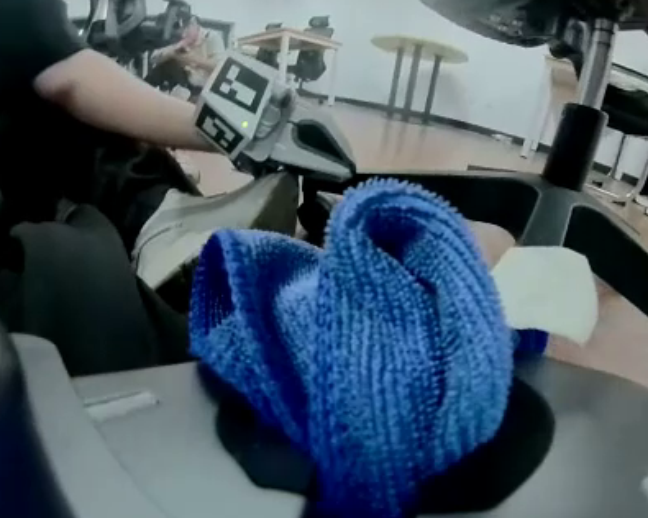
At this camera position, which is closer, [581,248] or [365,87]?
[581,248]

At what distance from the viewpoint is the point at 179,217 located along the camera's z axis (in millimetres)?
241

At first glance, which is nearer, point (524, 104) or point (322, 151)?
point (322, 151)

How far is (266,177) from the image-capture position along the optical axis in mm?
295

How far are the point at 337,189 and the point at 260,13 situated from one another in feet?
16.433

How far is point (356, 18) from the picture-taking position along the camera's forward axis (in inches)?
89.05

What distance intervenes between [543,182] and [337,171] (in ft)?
0.787

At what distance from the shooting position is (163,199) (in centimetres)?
24.7

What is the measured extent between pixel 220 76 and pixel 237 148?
0.261 feet

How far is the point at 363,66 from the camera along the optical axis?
2.503 meters

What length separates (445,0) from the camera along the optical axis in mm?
191

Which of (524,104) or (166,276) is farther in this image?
(524,104)

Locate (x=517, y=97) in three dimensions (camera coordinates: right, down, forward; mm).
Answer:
(1882, -1572, 1623)

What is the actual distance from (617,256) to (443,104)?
282.1 centimetres

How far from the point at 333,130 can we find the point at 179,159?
0.281 metres

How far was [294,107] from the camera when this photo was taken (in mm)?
276

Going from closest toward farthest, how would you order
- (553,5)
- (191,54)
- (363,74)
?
(553,5) < (191,54) < (363,74)

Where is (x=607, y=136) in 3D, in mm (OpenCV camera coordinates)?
(2558, -1003, 1135)

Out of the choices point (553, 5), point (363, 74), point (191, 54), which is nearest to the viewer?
point (553, 5)

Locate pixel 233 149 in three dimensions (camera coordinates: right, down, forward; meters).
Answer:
(-0.105, -0.116, 0.262)

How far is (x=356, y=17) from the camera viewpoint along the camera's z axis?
7.389 ft

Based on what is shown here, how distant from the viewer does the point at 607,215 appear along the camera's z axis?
0.132 m

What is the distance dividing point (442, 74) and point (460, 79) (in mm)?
219
